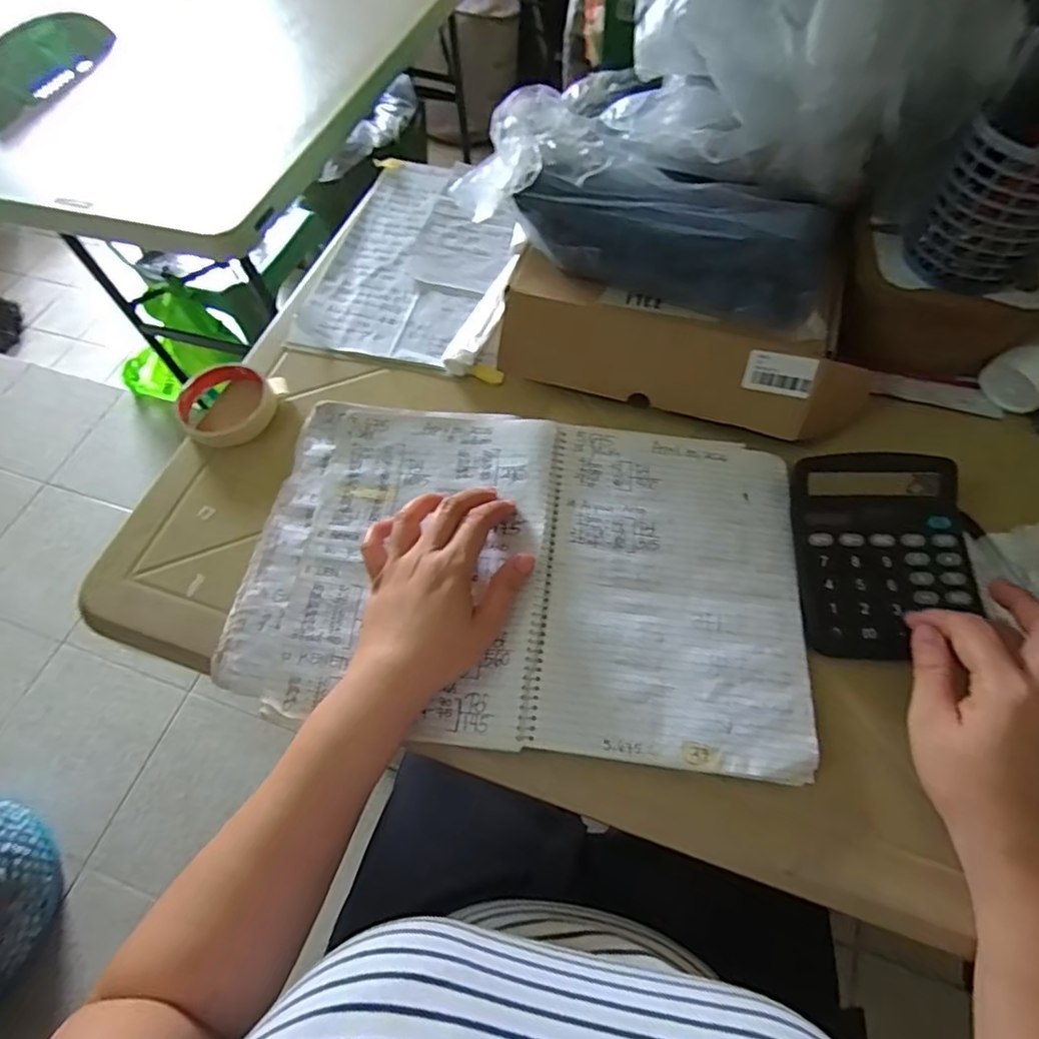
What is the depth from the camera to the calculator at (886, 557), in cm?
41.9
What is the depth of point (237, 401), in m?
0.507
